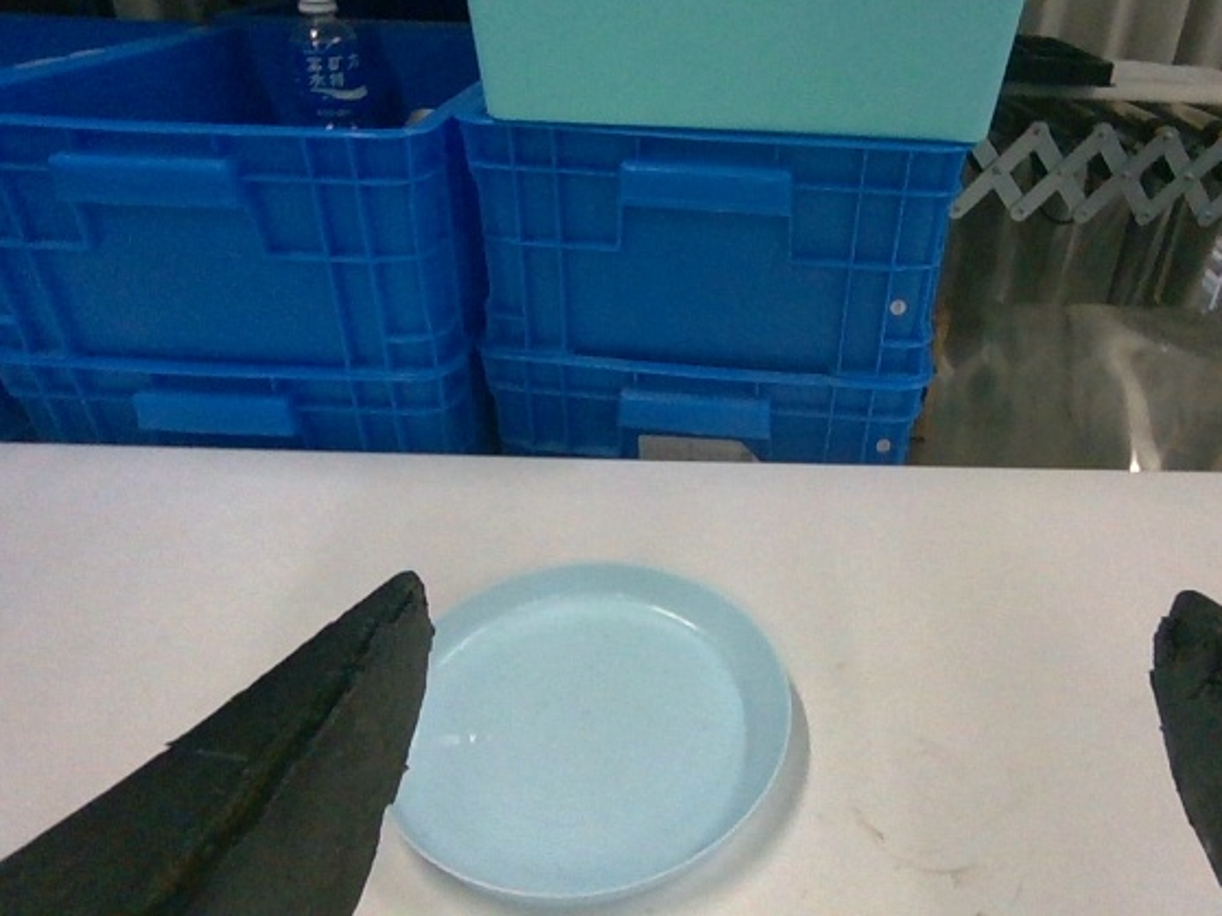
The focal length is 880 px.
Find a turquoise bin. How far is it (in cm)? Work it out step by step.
Position in the image: (608, 25)
Endpoints: (473, 17), (1010, 43)
Size in the image = sqrt((1010 - 473)^2 + (43 - 17)^2) = 538 px
True size: about 30.1 cm
Depth = focal length * true size / size in the image = 880 * 30.1 / 538 = 49.2 cm
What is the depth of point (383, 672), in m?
0.09
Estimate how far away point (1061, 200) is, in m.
1.50
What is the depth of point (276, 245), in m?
0.53
